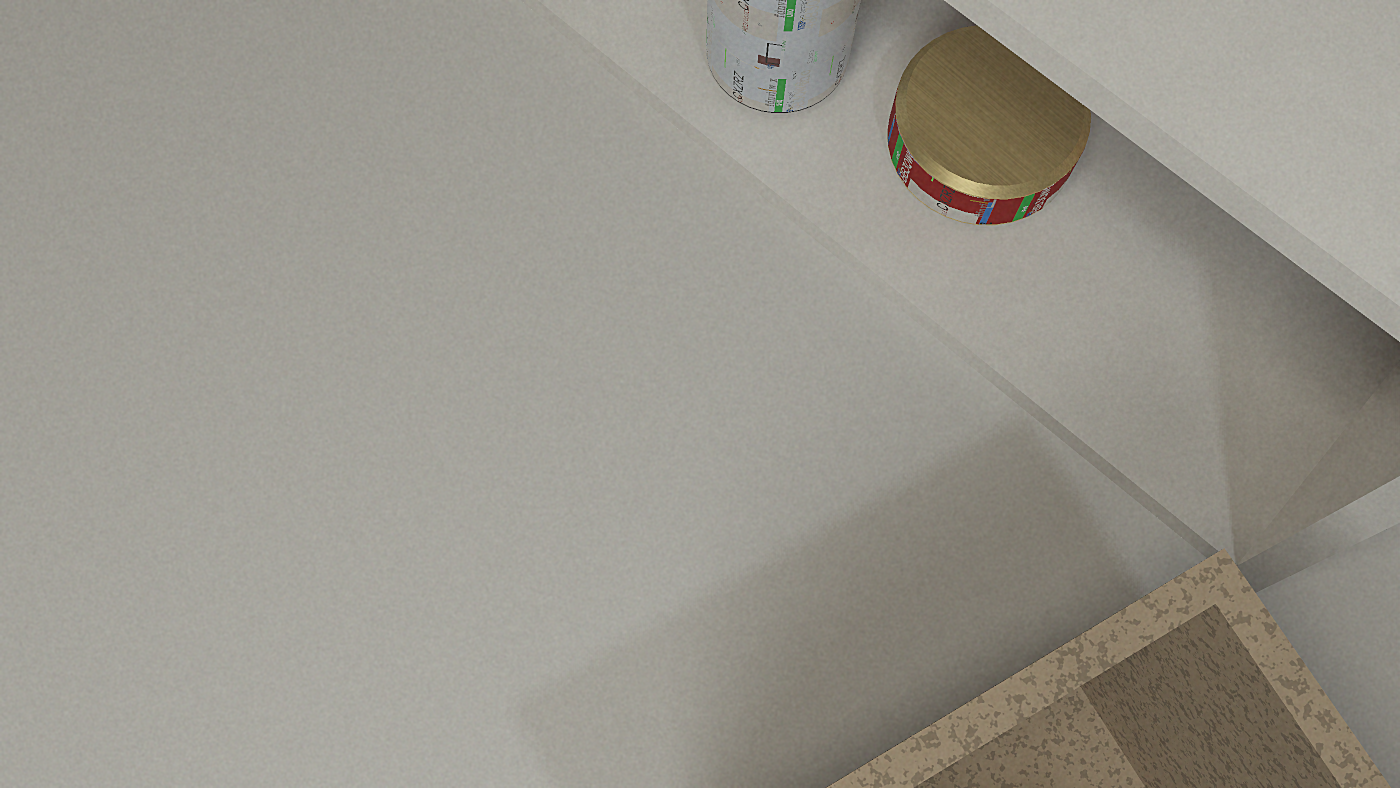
Could you work out the distance between the spot at (979, 779) and the can at (983, 130)? -> Approx. 27 centimeters
From the camera's point of view, is the spot at (1243, 596) or the spot at (753, 199) farther away? -> The spot at (753, 199)
which one closer to camera, the spot at (979, 779) or the spot at (107, 64)? -> The spot at (979, 779)
Find the depth of the can at (983, 130). -> Approx. 62 centimeters
Depth reading at the spot at (942, 83)? -> Approx. 62 centimeters
From this vantage point, how far off is the spot at (298, 19)? -> Approx. 69 centimeters
Give me the range from the camera to the spot at (972, 169). -> Approx. 61 centimeters
